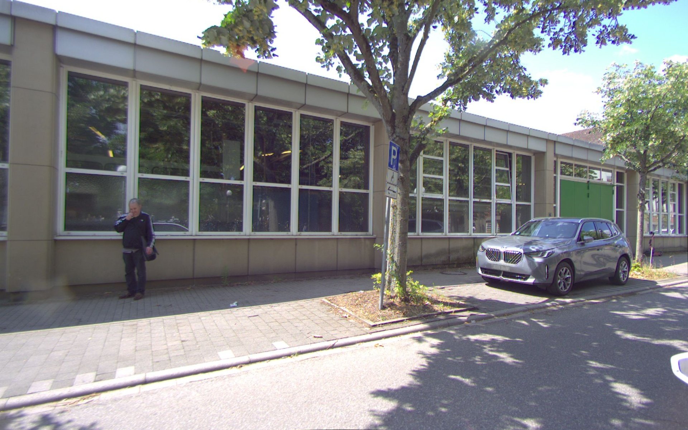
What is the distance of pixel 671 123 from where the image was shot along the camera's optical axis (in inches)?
385

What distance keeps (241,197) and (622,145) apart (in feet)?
36.2

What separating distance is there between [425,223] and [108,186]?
9.50 meters

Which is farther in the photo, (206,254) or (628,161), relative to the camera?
(628,161)

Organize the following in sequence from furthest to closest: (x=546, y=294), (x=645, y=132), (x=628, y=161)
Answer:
(x=628, y=161) > (x=645, y=132) > (x=546, y=294)

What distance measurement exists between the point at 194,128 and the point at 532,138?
38.3ft

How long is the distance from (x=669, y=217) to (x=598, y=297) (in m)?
19.6

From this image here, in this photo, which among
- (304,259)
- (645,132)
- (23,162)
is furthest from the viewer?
(645,132)

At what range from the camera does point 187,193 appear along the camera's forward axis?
7698mm

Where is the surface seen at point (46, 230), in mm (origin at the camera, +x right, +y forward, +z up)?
(-5250, 6162, -223)

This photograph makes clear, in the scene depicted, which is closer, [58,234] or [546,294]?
[58,234]

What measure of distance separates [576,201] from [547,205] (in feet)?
10.7

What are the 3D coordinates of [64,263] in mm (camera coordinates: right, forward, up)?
(-5216, 6524, -812)

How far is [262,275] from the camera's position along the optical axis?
8.42 metres

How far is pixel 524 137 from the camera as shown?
511 inches

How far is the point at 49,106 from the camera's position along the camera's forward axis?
622 centimetres

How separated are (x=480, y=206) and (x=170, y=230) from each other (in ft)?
34.6

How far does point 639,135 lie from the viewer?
10.2 m

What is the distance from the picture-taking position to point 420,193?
11063 millimetres

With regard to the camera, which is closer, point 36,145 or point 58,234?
point 36,145

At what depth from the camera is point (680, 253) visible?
59.7ft

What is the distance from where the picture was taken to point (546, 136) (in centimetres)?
1348

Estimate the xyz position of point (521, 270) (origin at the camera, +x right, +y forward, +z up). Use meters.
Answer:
(3.73, 7.51, -1.09)
